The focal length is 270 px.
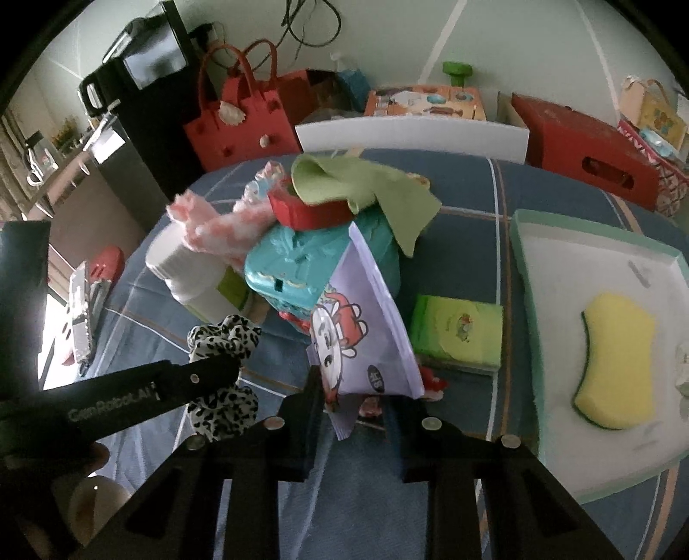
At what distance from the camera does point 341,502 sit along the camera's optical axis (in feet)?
0.44

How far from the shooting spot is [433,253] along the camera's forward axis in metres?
0.22

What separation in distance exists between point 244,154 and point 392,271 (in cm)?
51.6

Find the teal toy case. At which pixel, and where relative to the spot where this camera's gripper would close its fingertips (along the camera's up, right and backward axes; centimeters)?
[297,267], offset (5.5, -2.7, -0.3)

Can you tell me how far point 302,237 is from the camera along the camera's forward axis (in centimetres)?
13.9

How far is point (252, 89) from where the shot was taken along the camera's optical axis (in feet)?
1.14

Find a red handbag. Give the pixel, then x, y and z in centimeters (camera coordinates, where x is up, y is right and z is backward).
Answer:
(241, 125), at (37.0, -22.1, -42.5)

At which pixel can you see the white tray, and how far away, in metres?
[560,259], 0.184 metres

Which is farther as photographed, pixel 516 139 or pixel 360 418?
pixel 516 139

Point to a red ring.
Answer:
(310, 211)

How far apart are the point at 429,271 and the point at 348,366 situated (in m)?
0.15

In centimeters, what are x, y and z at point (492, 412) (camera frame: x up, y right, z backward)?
(-7.0, 9.3, -14.3)

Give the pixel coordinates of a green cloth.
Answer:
(366,185)

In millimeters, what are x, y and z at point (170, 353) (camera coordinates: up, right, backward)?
(-51, -182, -223)

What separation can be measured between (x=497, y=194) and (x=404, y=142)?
7.67 inches

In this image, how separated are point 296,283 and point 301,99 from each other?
47.6 cm

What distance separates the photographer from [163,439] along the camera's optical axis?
17.4cm

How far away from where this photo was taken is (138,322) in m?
0.26

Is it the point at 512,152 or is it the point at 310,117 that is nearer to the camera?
the point at 512,152

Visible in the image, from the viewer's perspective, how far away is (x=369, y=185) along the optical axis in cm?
12.5

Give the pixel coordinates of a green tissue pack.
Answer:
(457, 332)

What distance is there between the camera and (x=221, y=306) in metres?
0.20

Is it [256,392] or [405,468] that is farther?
[256,392]
